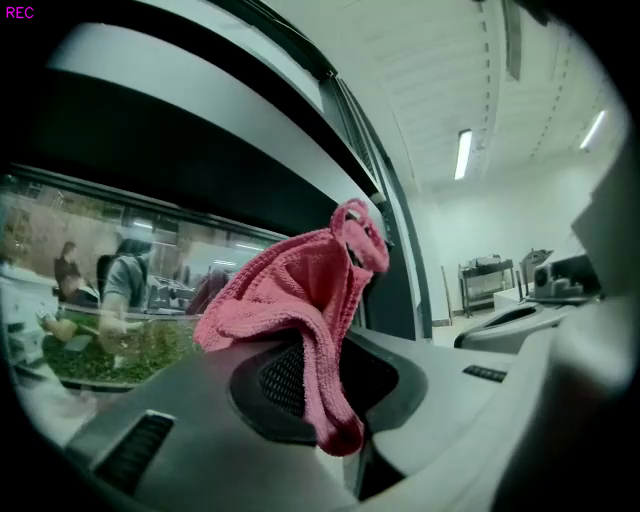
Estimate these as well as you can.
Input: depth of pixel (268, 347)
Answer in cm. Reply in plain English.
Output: 6.8 cm.
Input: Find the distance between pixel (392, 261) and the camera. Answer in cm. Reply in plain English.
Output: 27.3 cm from the camera.
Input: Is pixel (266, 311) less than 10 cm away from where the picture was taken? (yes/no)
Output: yes
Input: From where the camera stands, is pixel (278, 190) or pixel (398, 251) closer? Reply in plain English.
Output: The closer one is pixel (278, 190).
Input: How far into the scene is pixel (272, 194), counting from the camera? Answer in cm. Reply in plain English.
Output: Approximately 9.8 cm.
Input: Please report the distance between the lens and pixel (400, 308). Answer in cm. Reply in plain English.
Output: I'd estimate 24.9 cm.
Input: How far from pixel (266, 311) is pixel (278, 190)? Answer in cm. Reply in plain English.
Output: The distance is about 7.6 cm.
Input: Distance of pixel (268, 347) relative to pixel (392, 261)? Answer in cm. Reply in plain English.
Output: My estimate is 26.4 cm.
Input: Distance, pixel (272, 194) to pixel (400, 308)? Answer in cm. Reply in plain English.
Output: I get 27.4 cm.
